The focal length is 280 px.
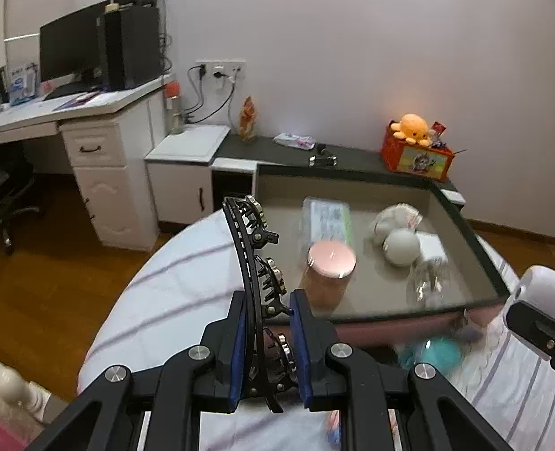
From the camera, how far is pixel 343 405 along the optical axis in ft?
0.200

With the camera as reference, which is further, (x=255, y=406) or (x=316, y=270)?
(x=316, y=270)

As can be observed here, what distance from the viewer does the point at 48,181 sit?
1.645 meters

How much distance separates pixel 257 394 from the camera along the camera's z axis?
96 millimetres

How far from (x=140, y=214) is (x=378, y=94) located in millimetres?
1273

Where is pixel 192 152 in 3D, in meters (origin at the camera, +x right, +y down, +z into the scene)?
(-0.364, -0.315, 1.125)

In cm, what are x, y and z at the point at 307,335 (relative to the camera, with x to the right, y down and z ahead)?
(1.0, 3.6, 8.6)

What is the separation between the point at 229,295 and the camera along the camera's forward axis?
27.1 cm

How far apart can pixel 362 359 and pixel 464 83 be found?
1613 millimetres

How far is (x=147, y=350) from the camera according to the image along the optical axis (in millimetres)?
209

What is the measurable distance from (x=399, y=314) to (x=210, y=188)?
3.497 feet

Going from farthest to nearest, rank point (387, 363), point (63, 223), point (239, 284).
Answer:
point (63, 223) → point (239, 284) → point (387, 363)

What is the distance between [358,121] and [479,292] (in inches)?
47.96

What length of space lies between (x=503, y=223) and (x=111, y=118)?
8.229ft

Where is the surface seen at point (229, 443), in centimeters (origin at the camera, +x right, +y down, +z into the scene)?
(-3.5, 16.5, 15.9)

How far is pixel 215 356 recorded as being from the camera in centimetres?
7.5

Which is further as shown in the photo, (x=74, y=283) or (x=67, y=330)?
(x=74, y=283)

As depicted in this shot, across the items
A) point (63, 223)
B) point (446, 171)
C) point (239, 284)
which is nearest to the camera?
point (239, 284)

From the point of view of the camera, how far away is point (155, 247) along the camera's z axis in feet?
4.193

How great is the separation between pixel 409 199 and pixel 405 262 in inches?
6.03

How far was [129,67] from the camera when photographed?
2.885 feet

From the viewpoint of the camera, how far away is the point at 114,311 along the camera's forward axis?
0.784ft

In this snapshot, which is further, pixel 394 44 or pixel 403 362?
pixel 394 44
